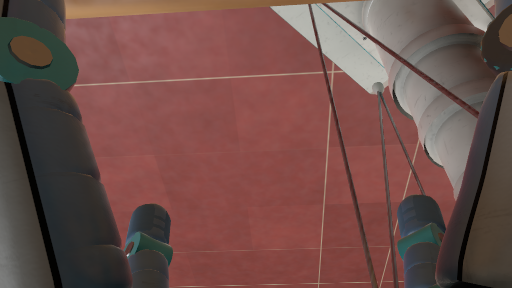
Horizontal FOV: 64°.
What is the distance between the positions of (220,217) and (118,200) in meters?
0.430

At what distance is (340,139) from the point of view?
0.584m

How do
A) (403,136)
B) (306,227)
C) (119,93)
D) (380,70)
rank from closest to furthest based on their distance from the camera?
1. (380,70)
2. (119,93)
3. (403,136)
4. (306,227)

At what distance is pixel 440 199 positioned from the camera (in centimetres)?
165.3

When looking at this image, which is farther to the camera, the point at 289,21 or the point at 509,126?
the point at 289,21

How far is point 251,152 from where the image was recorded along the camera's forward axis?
1490 mm

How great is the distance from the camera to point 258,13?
1133 millimetres

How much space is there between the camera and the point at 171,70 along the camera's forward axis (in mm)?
1260

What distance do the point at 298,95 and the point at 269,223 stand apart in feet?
2.246

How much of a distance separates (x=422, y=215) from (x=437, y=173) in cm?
154.7

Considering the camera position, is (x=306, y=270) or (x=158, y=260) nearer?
(x=158, y=260)

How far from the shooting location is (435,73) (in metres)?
0.591

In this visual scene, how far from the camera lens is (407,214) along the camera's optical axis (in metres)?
0.148

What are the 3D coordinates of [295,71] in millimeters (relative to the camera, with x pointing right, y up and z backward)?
(122, 224, -1257)

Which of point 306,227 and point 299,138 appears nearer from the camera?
point 299,138

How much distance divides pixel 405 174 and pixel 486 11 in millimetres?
795

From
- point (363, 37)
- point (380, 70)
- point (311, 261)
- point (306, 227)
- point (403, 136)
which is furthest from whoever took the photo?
point (311, 261)

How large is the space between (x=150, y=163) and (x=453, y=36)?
46.43 inches

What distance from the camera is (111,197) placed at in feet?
5.479

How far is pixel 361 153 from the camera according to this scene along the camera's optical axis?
1.487 metres

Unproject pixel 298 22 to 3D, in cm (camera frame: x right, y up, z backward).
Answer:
(10.6, 30.2, -101.2)

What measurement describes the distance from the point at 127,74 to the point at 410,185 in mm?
1128

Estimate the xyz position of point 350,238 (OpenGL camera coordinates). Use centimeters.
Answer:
(42.8, -42.8, -184.1)
